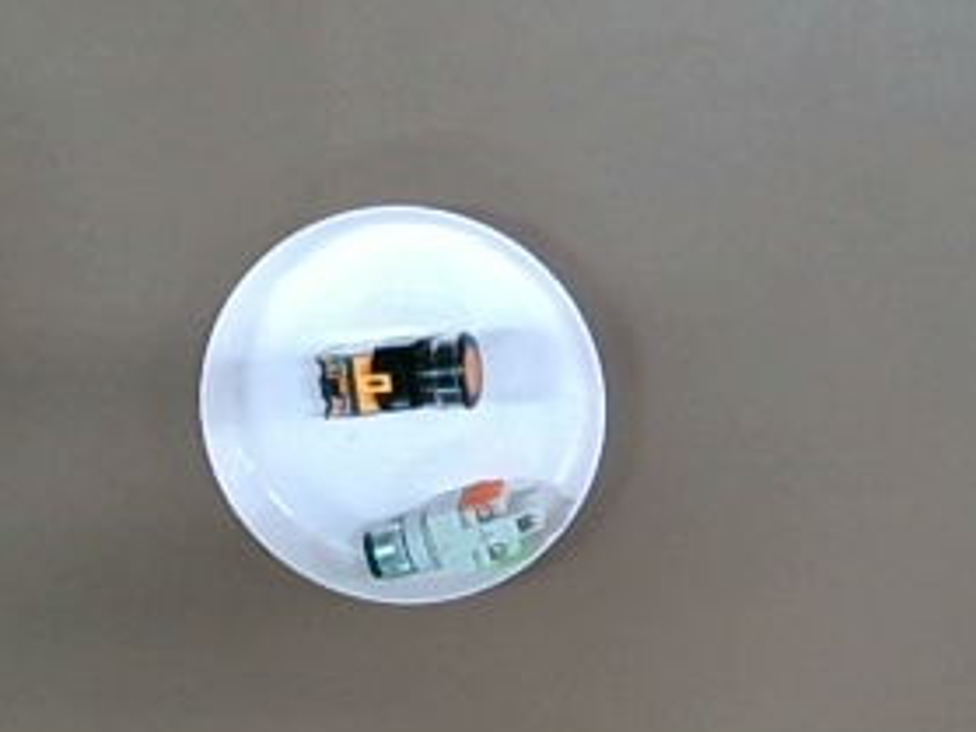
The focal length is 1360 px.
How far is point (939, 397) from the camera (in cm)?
62.8
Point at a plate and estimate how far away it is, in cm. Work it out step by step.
Position in the image: (376, 274)
Endpoints: (201, 406), (603, 406)
Size in the image = 603 − 201 = 402 px
Physical size ≈ 18.3 cm
Depth = focal length × physical size ÷ size in the image = 1360 × 18.3 ÷ 402 = 61.9 cm
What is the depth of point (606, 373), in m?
0.630
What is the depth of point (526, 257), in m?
0.609
